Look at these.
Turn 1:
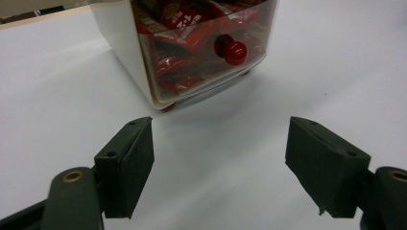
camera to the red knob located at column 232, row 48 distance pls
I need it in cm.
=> roughly 14.7 centimetres
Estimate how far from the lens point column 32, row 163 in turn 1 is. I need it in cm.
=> roughly 15.8 centimetres
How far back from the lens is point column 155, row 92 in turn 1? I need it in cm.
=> roughly 15.6 centimetres
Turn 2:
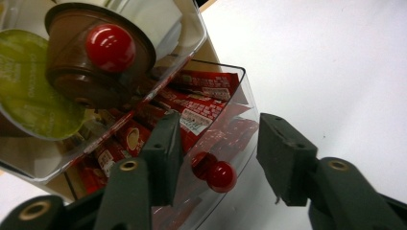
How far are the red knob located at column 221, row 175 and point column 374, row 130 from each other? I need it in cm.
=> roughly 13.6 centimetres
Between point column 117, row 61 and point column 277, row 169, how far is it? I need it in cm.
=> roughly 7.4 centimetres
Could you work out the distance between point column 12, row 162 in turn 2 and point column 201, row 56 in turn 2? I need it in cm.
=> roughly 11.9 centimetres
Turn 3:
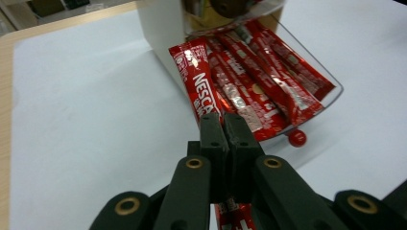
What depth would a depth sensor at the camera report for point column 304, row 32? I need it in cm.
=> roughly 37.2 centimetres
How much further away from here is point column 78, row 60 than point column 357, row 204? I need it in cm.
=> roughly 28.4 centimetres
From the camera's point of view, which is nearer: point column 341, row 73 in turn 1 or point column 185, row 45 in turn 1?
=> point column 185, row 45 in turn 1
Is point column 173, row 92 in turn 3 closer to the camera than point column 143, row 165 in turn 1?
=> no
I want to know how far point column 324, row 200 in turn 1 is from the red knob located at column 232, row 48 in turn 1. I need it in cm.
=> roughly 11.0 centimetres
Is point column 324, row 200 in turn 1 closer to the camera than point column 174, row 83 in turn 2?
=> yes
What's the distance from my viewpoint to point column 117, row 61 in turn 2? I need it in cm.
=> roughly 7.6 centimetres
